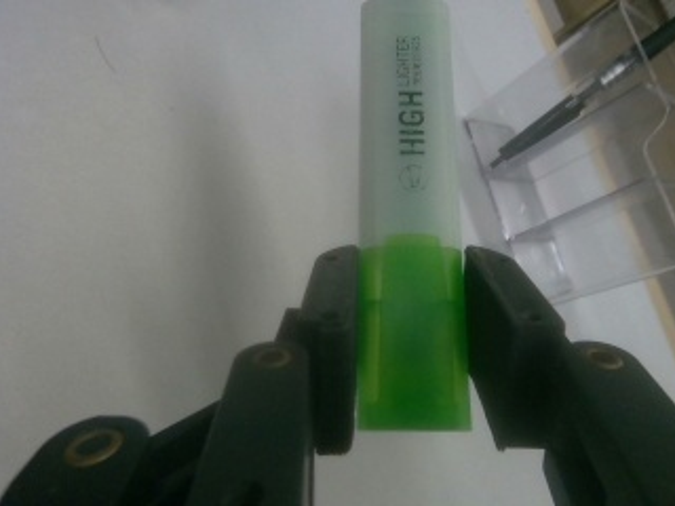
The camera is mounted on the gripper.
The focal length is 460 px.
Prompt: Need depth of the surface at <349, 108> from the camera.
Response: Approx. 22.6 cm

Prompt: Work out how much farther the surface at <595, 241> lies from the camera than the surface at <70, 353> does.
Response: Approx. 9.3 cm

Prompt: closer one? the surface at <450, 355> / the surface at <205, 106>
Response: The surface at <450, 355>

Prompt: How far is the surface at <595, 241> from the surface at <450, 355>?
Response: Approx. 18.2 cm

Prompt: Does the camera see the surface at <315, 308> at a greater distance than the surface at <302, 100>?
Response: Nope

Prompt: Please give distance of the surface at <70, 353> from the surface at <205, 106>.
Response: Approx. 10.0 cm

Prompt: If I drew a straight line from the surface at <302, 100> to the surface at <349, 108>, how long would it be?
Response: Approx. 2.7 cm

